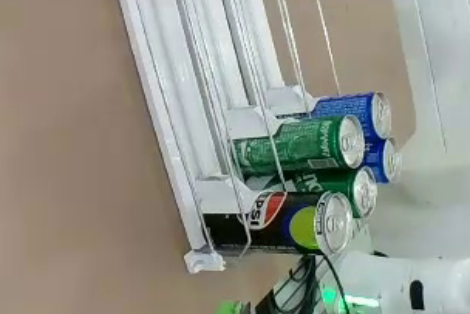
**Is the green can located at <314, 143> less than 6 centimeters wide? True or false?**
True

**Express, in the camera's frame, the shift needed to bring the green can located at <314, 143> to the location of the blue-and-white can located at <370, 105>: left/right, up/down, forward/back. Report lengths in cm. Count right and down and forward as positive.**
(5.7, -3.7, 5.9)

